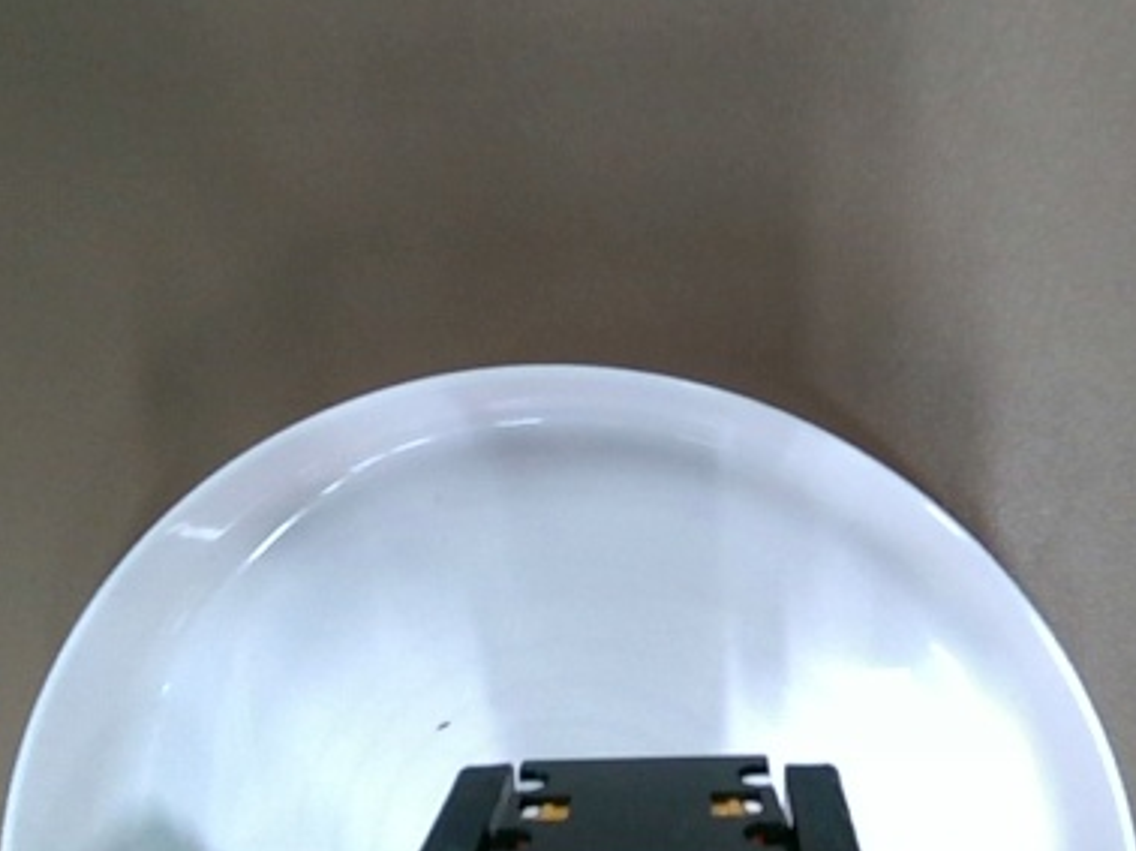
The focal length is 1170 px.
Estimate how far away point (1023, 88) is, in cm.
19.1
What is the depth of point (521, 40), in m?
0.194
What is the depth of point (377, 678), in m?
0.198
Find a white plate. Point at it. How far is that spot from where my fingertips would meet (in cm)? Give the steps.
Where the fingertips would meet: at (649, 825), depth ≈ 16.4 cm
White plate: at (509, 563), depth ≈ 19.5 cm
Forward = object depth - fingertip depth = 19.5 - 16.4 = 3.1 cm
Right of the fingertips ≈ -2.5 cm
Down from the fingertips ≈ -3.3 cm
Straight-line distance = sqrt(forward^2 + right^2 + down^2) = sqrt(3.1^2 + (-2.5)^2 + (-3.3)^2) = 5.2 cm
